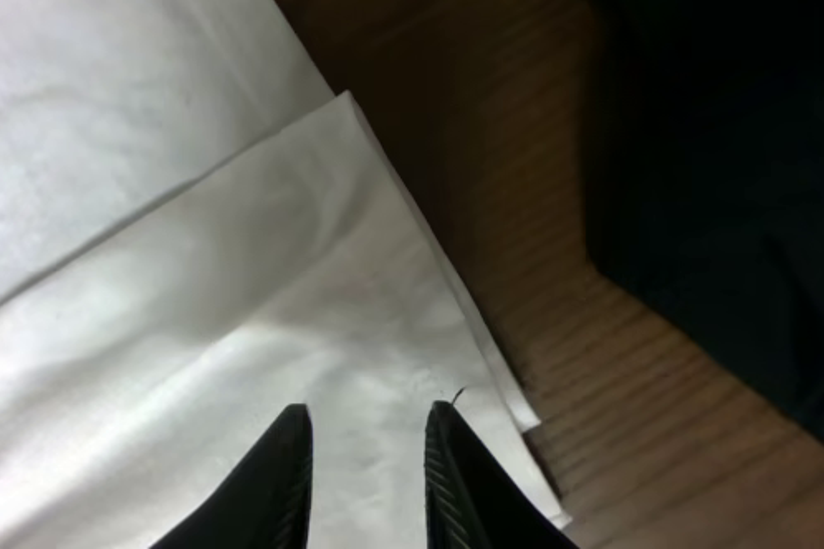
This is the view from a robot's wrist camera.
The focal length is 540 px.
Question: please estimate depth for the white cloth @ (63,430)
In centimeters, please.
Answer: about 14.5cm

Question: By how much, and which way, is the black garment @ (743,176) off to the side of the gripper, in centimeters?
Answer: right 7.6cm

Question: How far to the side of the end effector does the white cloth @ (63,430) lie, in centimeters?
Answer: left 8.3cm

